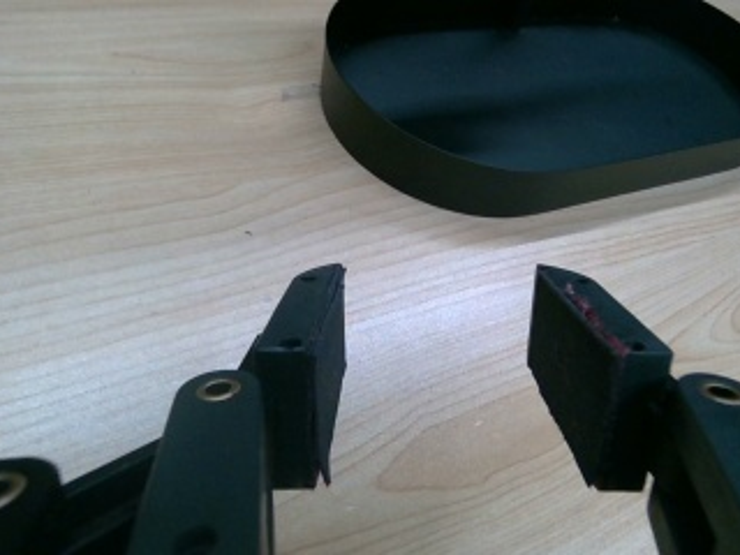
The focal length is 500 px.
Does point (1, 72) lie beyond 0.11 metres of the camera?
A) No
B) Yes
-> B)
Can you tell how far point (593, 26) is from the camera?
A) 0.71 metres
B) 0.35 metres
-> B)
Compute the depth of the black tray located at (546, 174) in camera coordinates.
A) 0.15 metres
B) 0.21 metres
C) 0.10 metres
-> B)
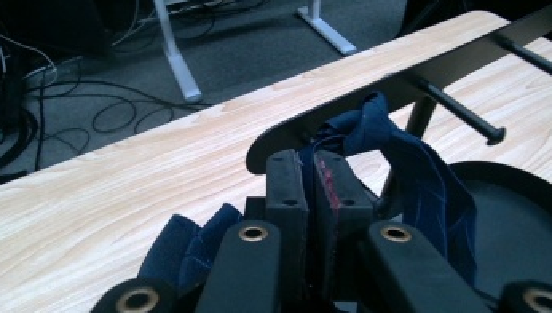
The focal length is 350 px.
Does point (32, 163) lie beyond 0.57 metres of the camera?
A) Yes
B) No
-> A)
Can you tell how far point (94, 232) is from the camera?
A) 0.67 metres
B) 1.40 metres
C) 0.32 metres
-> C)
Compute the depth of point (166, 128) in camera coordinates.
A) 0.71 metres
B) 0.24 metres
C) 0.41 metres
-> C)
